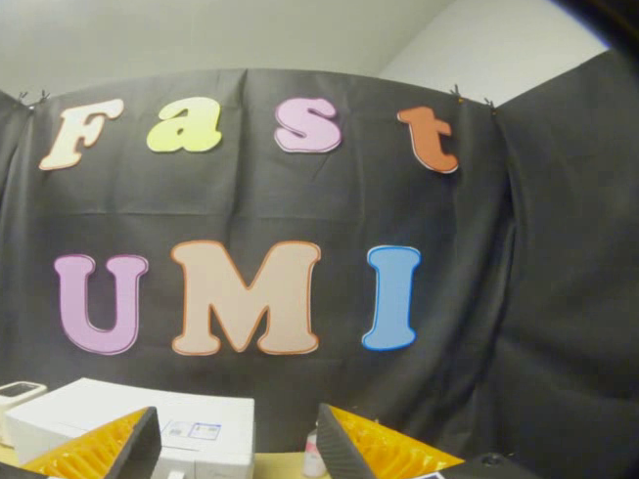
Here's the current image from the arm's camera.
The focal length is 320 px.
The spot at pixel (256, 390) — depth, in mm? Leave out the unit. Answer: 651
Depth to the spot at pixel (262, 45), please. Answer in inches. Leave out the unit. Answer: 59.5
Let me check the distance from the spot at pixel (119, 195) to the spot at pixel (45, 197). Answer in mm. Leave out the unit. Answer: 249
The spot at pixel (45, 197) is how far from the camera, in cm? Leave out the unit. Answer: 60.7
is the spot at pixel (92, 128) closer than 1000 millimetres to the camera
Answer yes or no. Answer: yes
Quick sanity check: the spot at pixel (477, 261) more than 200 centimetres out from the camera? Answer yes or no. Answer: no
